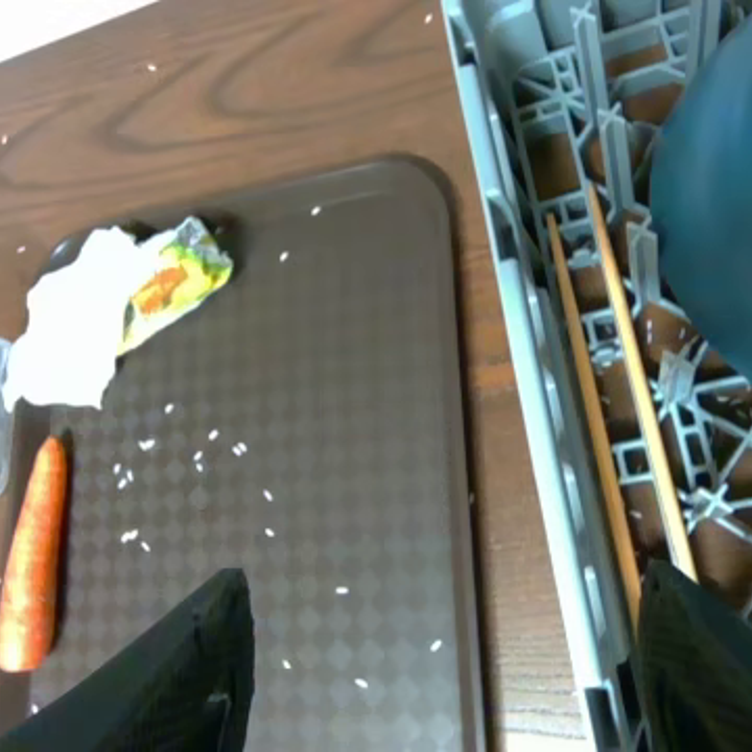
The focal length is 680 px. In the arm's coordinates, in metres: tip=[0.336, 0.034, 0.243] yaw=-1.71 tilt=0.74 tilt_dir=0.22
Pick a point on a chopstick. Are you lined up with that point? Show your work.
Chopstick: at (667, 494)
Where the gripper would land if lowered vertically: (578, 579)
Offset right in the picture ≈ 0.031 m
Offset up in the picture ≈ 0.035 m
Picture right, in the arm's axes = (cos(yaw), sin(yaw)) = (cos(-1.71), sin(-1.71)) = (-0.139, -0.990)
Picture up, in the arm's axes = (-sin(yaw), cos(yaw)) = (0.990, -0.139)
Move = offset right × picture right + offset up × picture up = 0.031 × (-0.139, -0.990) + 0.035 × (0.990, -0.139) = (0.030, -0.036) m
Target = tip + move = (0.336, 0.034) + (0.030, -0.036) = (0.366, -0.002) m
Distance to move = √(0.030² + (-0.036)²) = 0.047 m
Lined up (within 0.02 m)? 0.047 ≥ 0.02, so no
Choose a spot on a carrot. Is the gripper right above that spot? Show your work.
Carrot: at (26, 619)
Where the gripper would land if lowered vertically: (578, 579)
Offset right in the picture ≈ -0.326 m
Offset up in the picture ≈ -0.032 m
Picture right, in the arm's axes = (cos(yaw), sin(yaw)) = (cos(-1.71), sin(-1.71)) = (-0.139, -0.990)
Picture up, in the arm's axes = (-sin(yaw), cos(yaw)) = (0.990, -0.139)
Move = offset right × picture right + offset up × picture up = -0.326 × (-0.139, -0.990) + (-0.032) × (0.990, -0.139) = (0.014, 0.327) m
Target = tip + move = (0.336, 0.034) + (0.014, 0.327) = (0.350, 0.361) m
Distance to move = √(0.014² + 0.327²) = 0.327 m
Lined up (within 0.02 m)? 0.327 ≥ 0.02, so no
